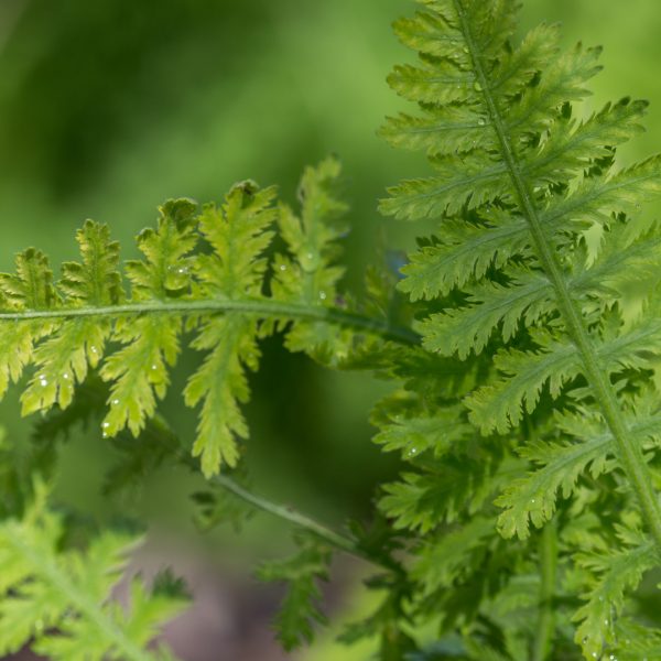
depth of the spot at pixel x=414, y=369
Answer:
~26.5 centimeters
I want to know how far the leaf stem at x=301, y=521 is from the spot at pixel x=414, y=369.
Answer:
~5.9 centimeters
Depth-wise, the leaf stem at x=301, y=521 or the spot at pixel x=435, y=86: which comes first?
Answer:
The spot at pixel x=435, y=86
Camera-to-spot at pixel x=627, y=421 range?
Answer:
~25.8 centimeters
